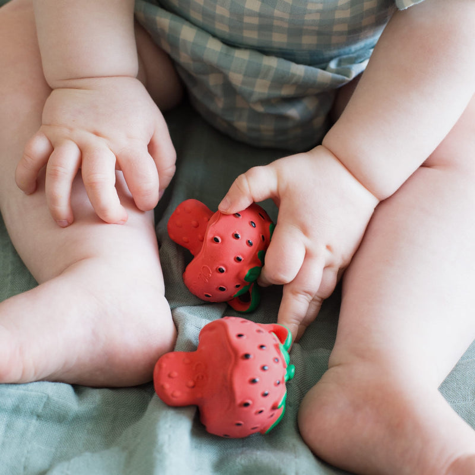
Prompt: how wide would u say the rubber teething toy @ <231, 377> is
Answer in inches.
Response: 2.3 inches

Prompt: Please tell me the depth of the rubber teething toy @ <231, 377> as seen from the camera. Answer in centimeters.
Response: 37.9 centimeters

